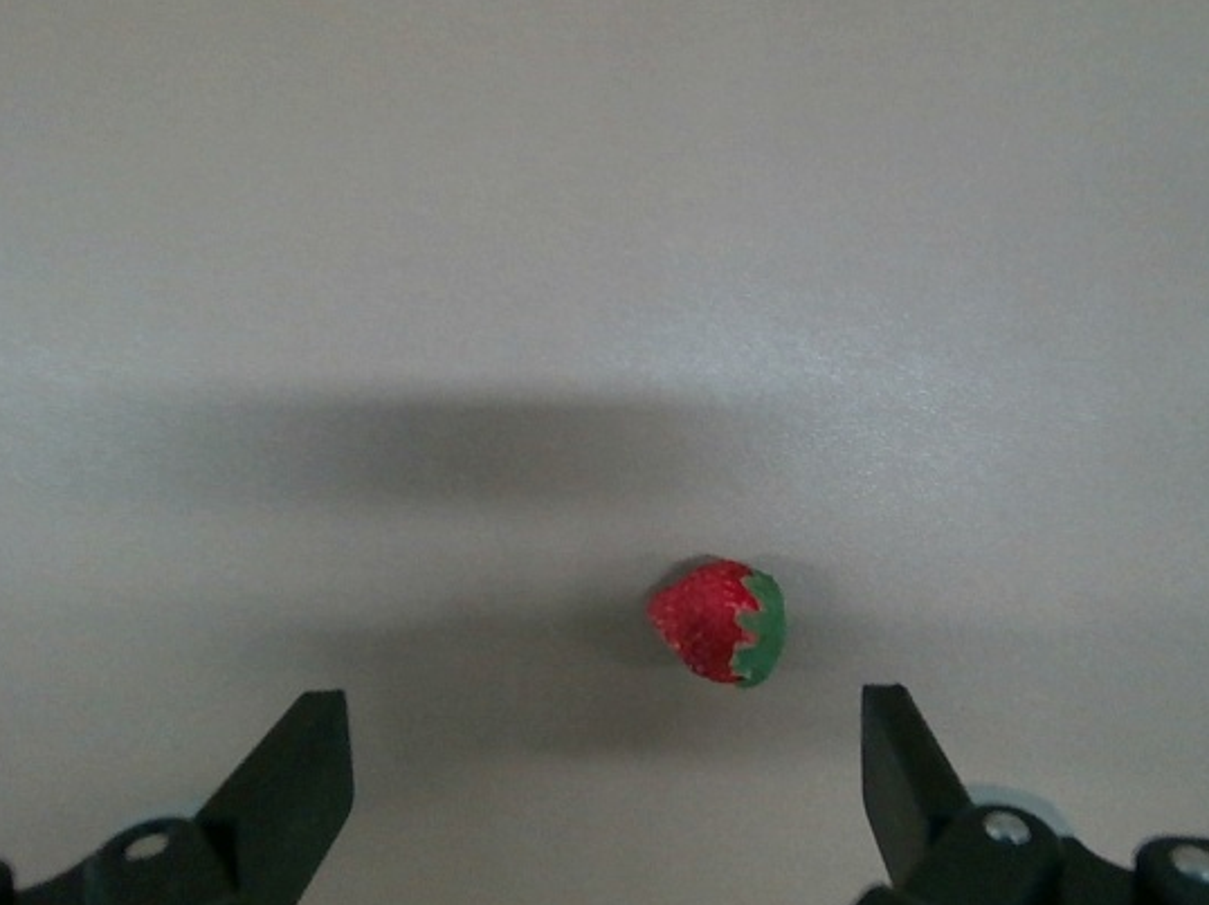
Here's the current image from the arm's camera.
the small red strawberry depth:
0.226 m
the small red strawberry width (real):
0.033 m
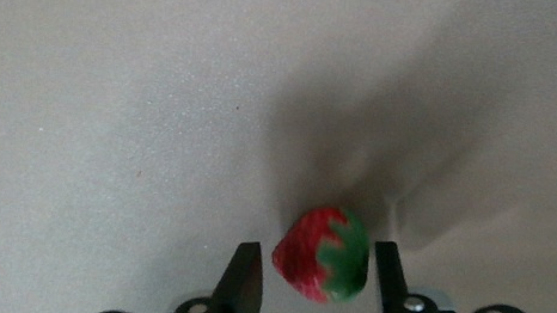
the strawberry depth:
0.150 m
the strawberry width (real):
0.031 m
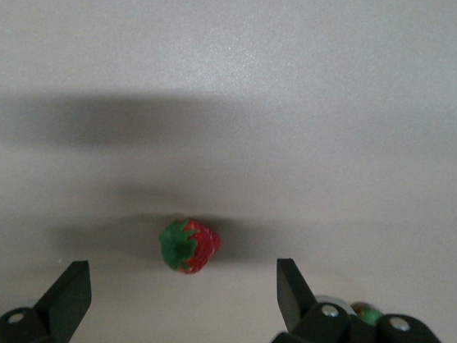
the small red strawberry at x=188, y=242 depth:
0.187 m
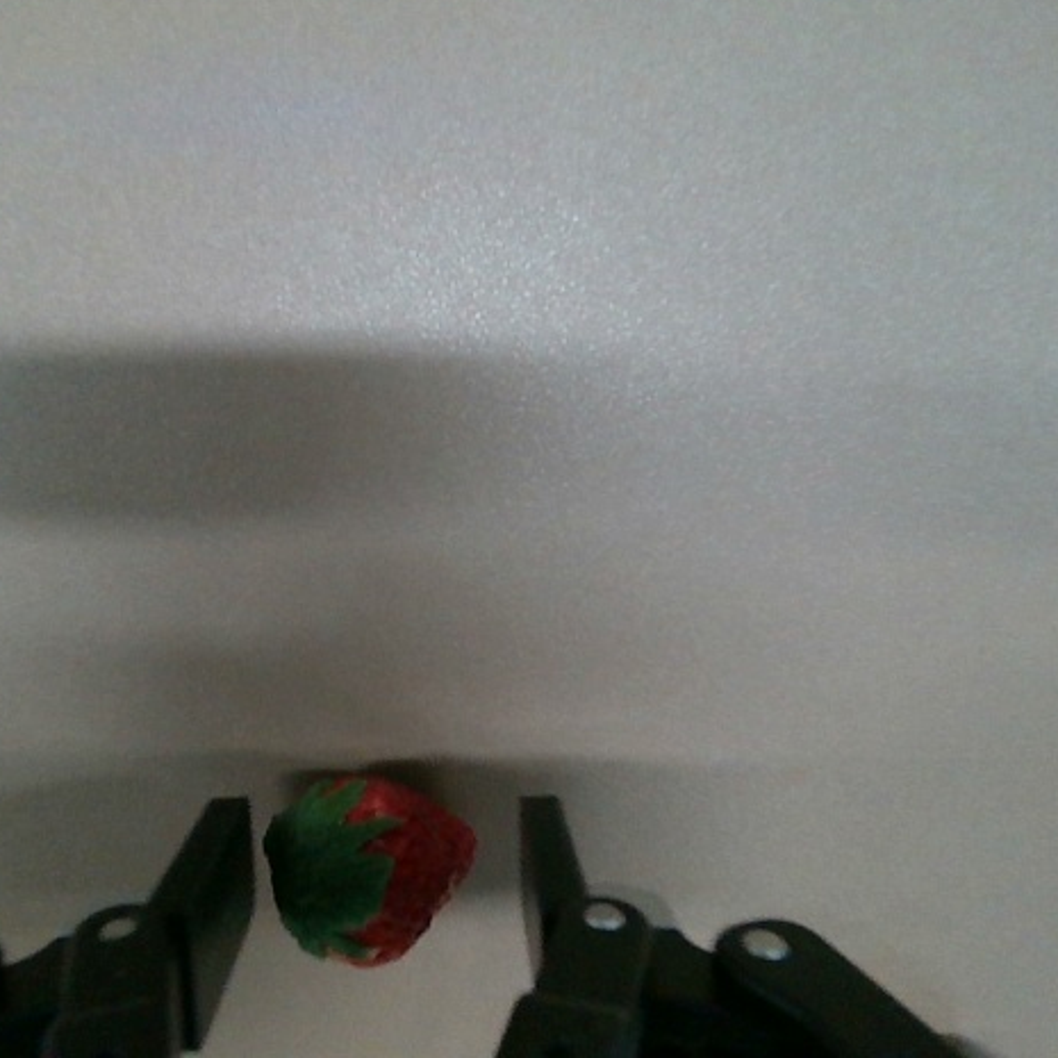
the red strawberry depth:
0.149 m
